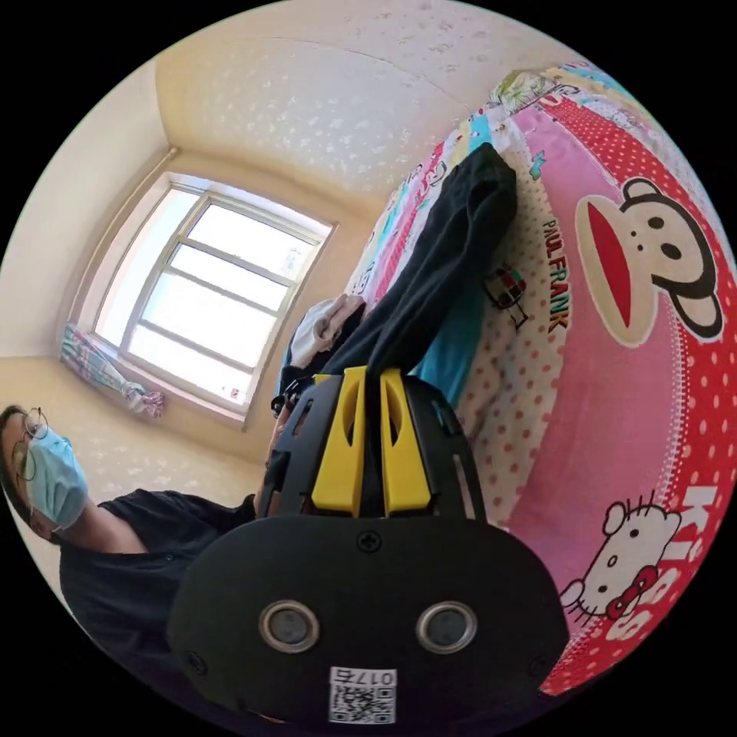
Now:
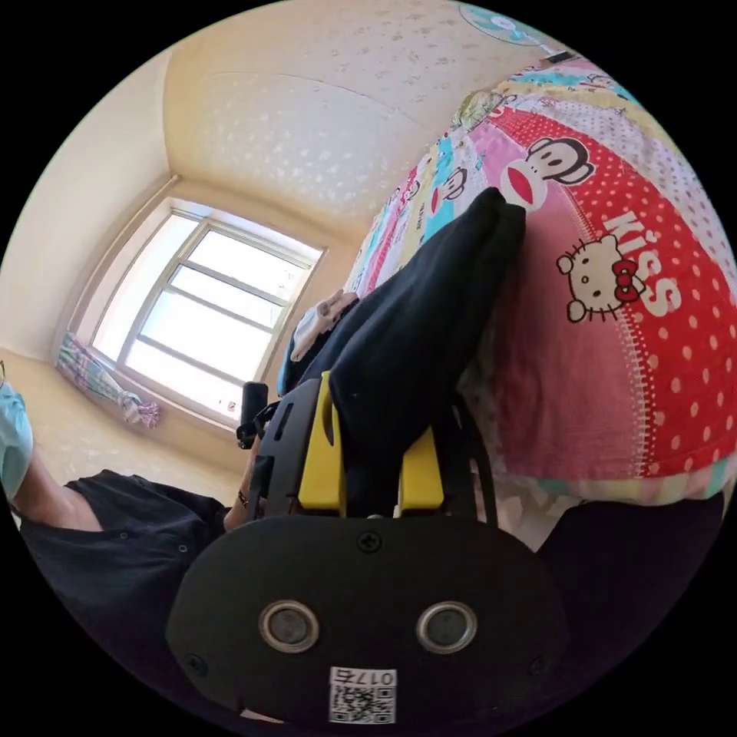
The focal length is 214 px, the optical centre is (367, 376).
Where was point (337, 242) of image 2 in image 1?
[349, 216]
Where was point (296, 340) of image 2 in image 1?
[294, 353]
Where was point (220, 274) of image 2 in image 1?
[222, 252]
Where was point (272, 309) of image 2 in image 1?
[276, 290]
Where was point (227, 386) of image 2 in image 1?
[231, 372]
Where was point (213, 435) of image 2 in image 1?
[217, 422]
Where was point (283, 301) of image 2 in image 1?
[289, 281]
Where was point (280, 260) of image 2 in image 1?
[286, 236]
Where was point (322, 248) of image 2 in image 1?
[331, 223]
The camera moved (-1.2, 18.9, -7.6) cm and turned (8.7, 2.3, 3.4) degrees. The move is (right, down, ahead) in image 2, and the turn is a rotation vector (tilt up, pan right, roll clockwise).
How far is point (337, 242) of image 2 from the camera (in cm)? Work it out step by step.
Match in image 1: (349, 216)
Lens distortion: too large to triangulate
Estimated depth ≈ 191.7 cm
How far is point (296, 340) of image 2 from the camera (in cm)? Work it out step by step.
Match in image 1: (294, 353)
Lens distortion: small
With the camera's turn undone = (294, 353) rotated by (-8.7, -2.3, -3.4) degrees = (284, 390)
Parallax in y = 390 - 340 = 50 px
Pixels from centre = 390 - 376 = 14 px
Depth = (focal length × move down - pixels from centre × move ahead) / parallax = (214 × 18.9 - 14 × (-7.6)) / 50 = (4044.6 - (-106.4)) / 50 = 4151 / 50 = 83.0 cm
